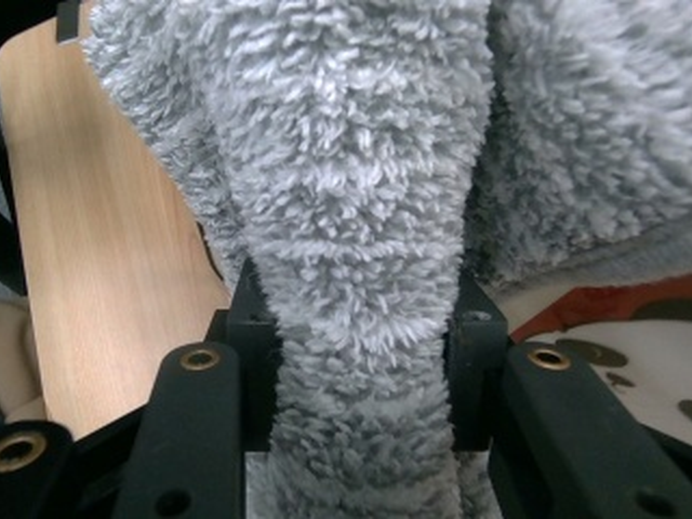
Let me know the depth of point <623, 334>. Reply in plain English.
The depth of point <623, 334> is 263 millimeters.
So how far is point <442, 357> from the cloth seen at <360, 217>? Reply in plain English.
distance from point <442, 357> to the cloth seen at <360, 217> is roughly 27 millimeters
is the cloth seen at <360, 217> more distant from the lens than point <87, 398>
No
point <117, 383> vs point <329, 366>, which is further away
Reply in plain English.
Measured from the camera, the farther of point <117, 383> and point <329, 366> is point <117, 383>.
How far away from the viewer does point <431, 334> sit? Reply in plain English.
Measured from the camera, point <431, 334> is 77 millimeters away.
